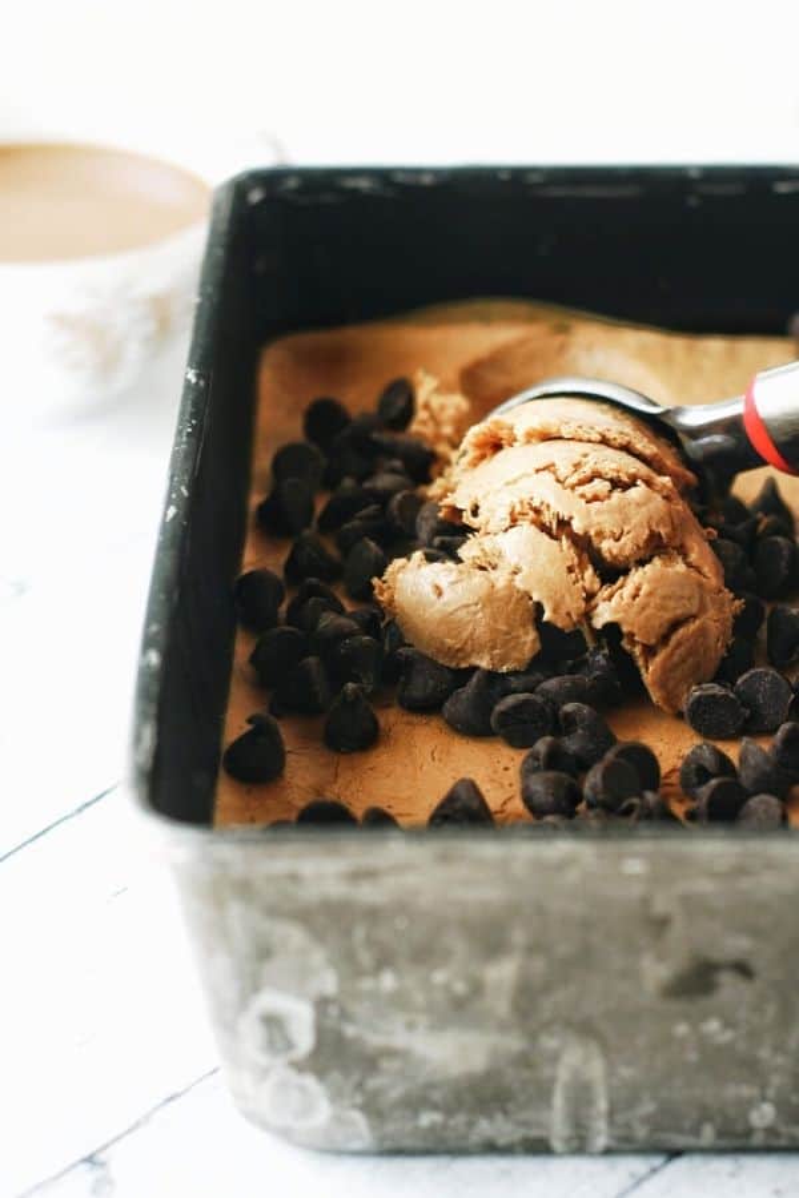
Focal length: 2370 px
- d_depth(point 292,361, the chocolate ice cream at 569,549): 0.075 meters.
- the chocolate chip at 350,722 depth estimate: 0.349 meters.
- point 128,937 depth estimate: 0.343 meters.
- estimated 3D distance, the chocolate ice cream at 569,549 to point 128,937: 0.087 meters.
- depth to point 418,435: 0.412 meters.
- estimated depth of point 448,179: 0.418 meters.
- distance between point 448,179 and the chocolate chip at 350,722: 0.116 meters.
